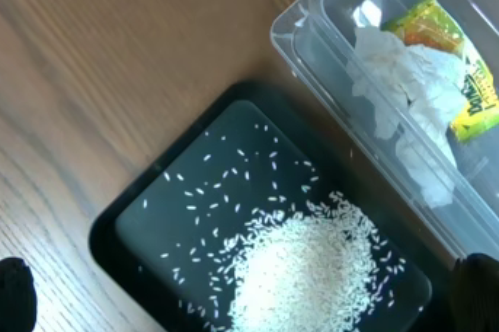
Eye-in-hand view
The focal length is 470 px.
<question>How should I move, left or right, to get my gripper in line with the black tray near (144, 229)?</question>
<answer>Left.</answer>
<question>how much further does the gripper need to advance to be level with the black tray</question>
<answer>23.9 cm.</answer>
